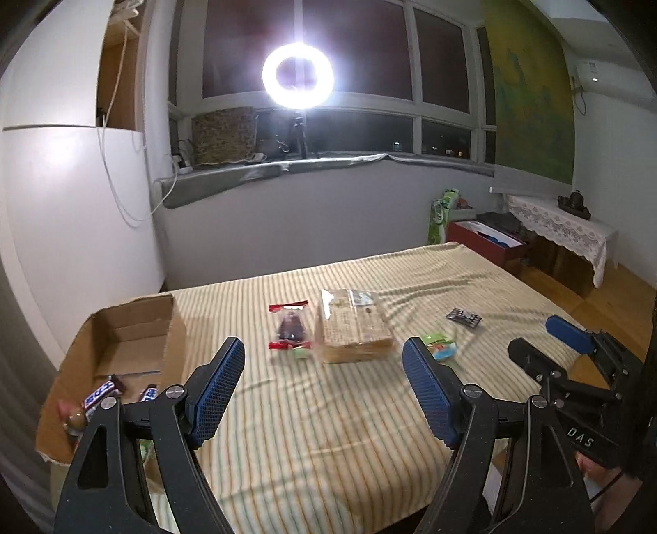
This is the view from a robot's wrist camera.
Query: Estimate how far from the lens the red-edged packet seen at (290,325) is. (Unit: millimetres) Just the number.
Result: 307
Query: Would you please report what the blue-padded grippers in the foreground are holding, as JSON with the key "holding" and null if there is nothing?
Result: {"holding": null}
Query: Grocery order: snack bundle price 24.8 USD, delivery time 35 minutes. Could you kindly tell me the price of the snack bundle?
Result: The snack bundle costs 24.8 USD.
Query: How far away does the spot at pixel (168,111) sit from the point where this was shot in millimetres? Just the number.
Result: 773
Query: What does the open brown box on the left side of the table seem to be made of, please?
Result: Cardboard
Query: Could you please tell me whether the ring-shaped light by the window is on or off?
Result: Switched on
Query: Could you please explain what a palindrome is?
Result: A palindrome is a word or phrase that reads the same forwards and backwards.
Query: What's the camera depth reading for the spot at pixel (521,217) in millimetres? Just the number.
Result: 985
